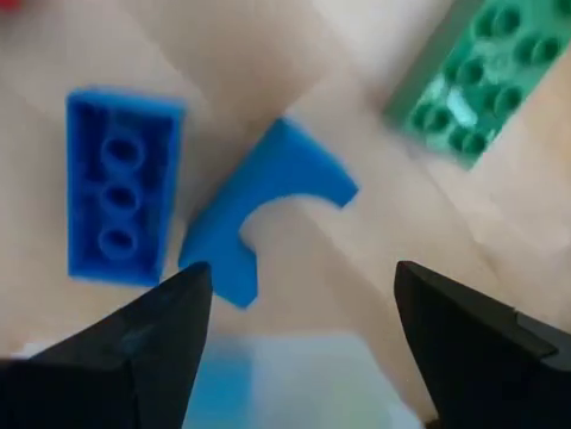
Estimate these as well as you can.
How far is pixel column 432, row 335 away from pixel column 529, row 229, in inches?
4 in

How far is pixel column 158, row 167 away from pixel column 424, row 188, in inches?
4 in

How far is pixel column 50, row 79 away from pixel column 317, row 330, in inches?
6 in

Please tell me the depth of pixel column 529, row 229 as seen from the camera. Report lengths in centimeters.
17 cm

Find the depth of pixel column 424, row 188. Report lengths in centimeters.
16 cm

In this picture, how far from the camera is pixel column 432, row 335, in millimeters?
95 mm

